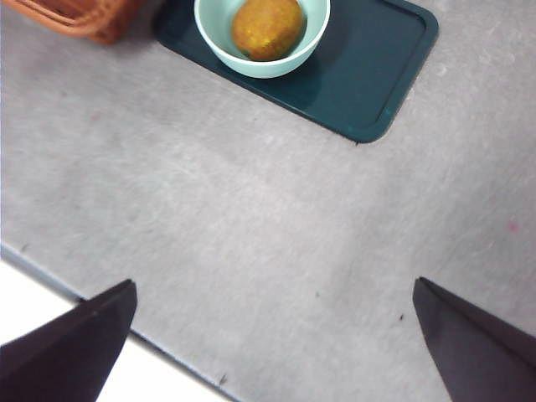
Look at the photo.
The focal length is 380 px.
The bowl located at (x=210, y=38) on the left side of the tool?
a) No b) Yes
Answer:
b)
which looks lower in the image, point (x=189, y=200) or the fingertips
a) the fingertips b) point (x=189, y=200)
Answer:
a)
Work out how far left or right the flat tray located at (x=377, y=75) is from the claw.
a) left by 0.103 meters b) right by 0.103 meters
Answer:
b)
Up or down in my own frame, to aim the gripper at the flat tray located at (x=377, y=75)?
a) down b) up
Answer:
b)
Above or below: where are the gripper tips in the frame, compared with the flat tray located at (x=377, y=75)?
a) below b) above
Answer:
a)
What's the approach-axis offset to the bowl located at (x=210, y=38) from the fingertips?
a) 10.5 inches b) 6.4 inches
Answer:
a)
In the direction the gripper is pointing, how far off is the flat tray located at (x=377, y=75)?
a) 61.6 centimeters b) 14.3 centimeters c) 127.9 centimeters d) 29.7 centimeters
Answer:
d)
